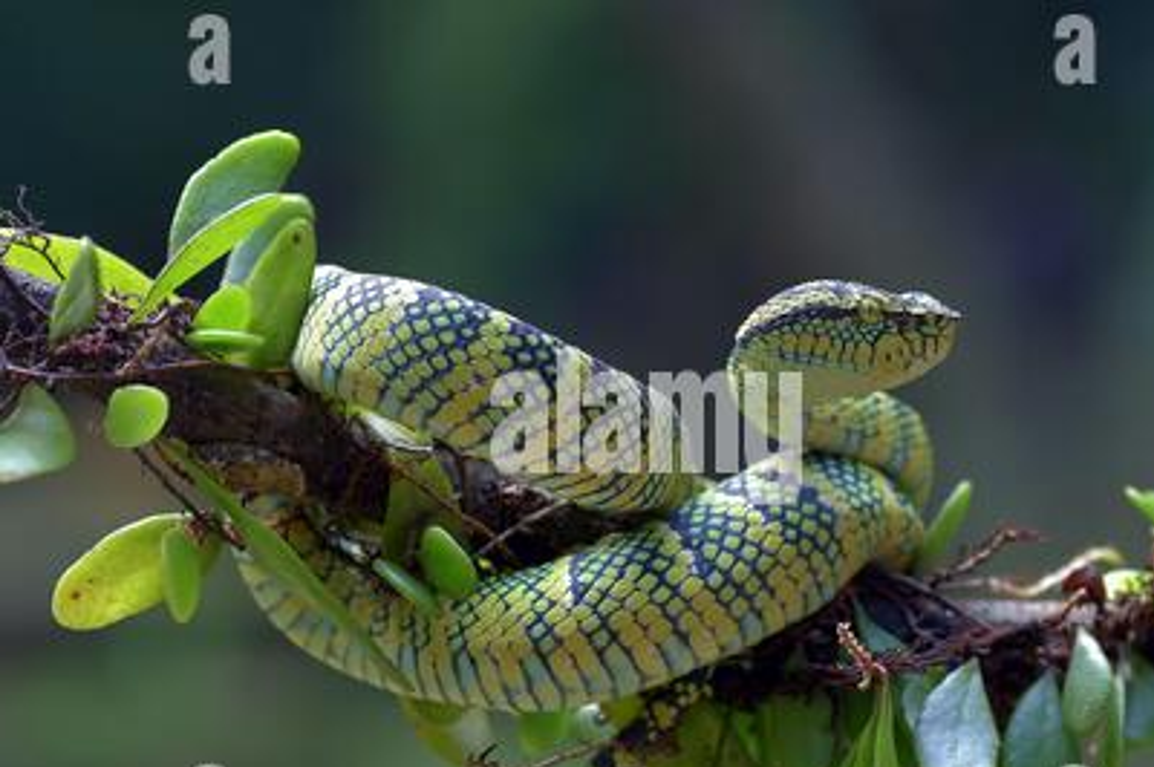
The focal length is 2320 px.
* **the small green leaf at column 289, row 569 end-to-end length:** 6.0 cm.
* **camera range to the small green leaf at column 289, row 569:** 41.2 cm.
